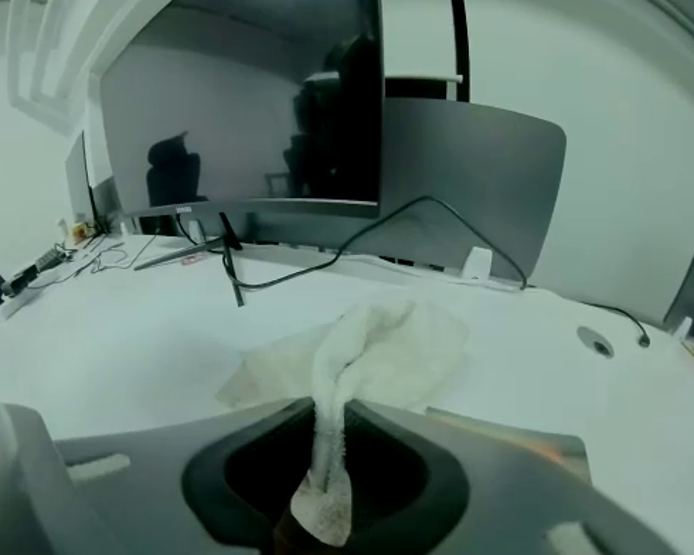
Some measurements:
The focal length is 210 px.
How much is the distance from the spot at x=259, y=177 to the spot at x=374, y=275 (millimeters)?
~217 millimeters.
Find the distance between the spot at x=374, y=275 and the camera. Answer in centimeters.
~34.1 centimeters.
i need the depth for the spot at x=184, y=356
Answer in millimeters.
~183 millimeters.
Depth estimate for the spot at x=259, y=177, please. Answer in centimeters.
~23.9 centimeters.
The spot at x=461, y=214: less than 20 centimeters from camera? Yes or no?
No.
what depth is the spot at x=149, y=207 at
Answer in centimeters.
~32.0 centimeters.
